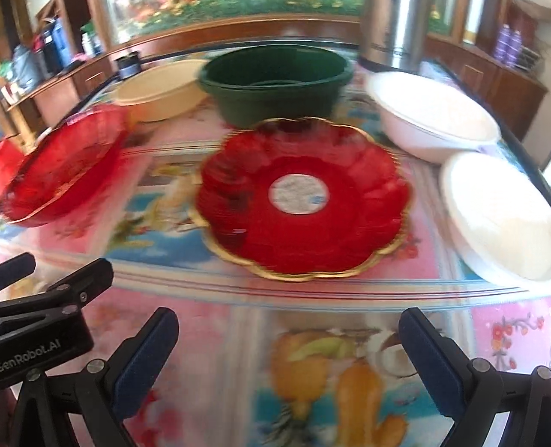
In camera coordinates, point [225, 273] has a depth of 186 mm.
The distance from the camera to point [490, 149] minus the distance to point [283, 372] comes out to 117 mm.
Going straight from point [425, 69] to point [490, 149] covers 275 mm.
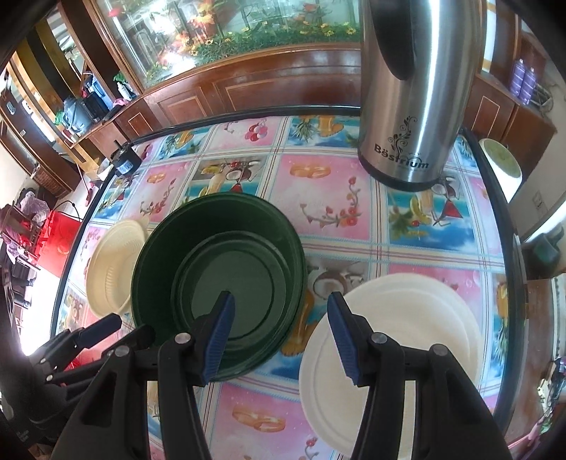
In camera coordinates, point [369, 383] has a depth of 62 mm.
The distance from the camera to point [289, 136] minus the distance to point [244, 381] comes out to 140 mm.
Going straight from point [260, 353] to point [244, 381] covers 77 mm.
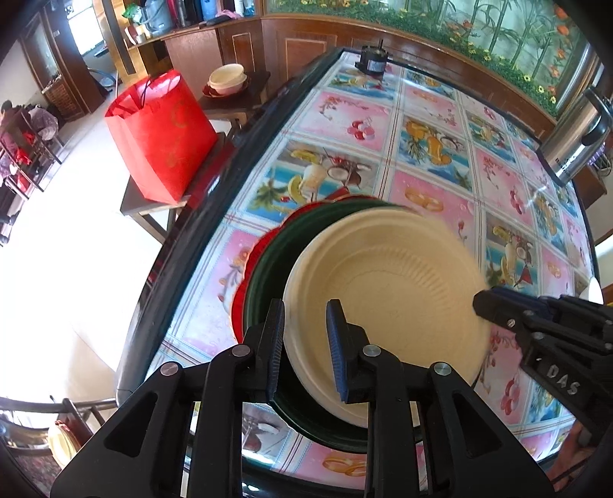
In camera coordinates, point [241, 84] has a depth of 741 mm.
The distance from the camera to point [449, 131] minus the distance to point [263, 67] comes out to -760 mm.
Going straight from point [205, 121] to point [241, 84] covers 387 mm.
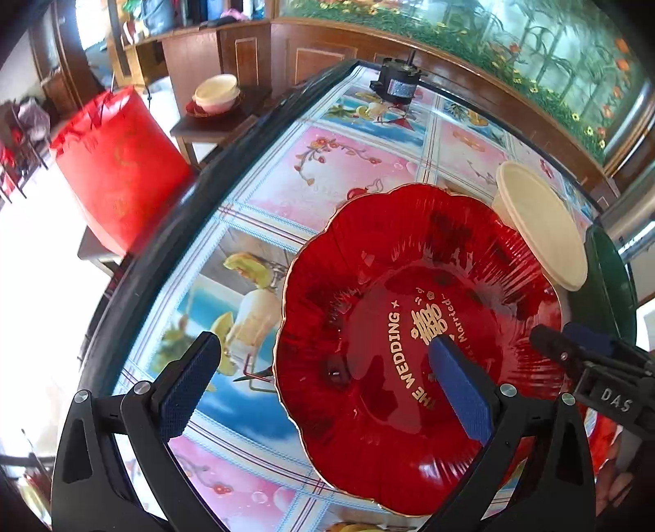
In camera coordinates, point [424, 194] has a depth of 153 mm.
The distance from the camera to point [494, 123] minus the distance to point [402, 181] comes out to 105 mm.
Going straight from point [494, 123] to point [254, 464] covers 556 mm.
